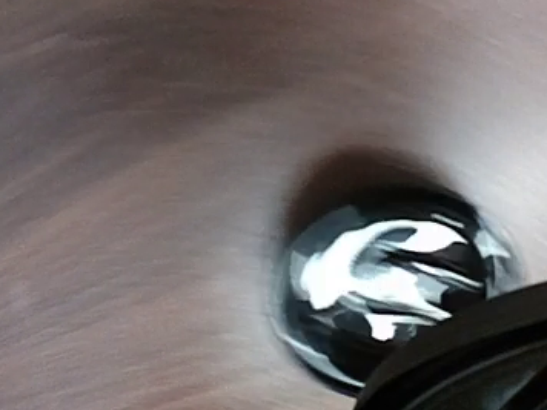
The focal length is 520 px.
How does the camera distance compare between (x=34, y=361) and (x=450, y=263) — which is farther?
(x=34, y=361)

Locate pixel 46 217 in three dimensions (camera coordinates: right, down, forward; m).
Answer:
(-0.091, 0.005, 0.195)

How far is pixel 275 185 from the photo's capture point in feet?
0.613

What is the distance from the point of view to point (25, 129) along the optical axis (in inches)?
7.23

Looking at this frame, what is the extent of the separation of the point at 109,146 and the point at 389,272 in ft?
0.373

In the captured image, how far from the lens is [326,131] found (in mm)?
179

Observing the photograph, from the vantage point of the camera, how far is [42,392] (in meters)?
0.226

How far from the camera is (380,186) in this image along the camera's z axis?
18.5cm

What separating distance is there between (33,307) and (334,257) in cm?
13.3

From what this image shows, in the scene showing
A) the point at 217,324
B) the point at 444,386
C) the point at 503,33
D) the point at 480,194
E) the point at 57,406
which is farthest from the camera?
the point at 57,406

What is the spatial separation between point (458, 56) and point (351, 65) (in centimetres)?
3.9

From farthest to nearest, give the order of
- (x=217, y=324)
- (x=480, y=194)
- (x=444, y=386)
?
1. (x=217, y=324)
2. (x=480, y=194)
3. (x=444, y=386)

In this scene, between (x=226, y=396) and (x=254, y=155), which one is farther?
(x=226, y=396)

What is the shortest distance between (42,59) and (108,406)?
6.08 inches

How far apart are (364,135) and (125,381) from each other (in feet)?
0.491

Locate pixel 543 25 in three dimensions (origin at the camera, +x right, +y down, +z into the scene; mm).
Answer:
(97, -66, 162)

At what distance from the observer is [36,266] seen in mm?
203

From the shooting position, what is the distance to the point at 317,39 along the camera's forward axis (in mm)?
169

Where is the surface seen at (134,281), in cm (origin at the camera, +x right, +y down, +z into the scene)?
(-5.6, 3.1, 20.2)

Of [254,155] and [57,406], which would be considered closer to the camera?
[254,155]

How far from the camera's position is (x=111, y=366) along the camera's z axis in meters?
0.217

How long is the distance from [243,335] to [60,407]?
0.105 m

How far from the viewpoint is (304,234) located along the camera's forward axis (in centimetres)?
19.1
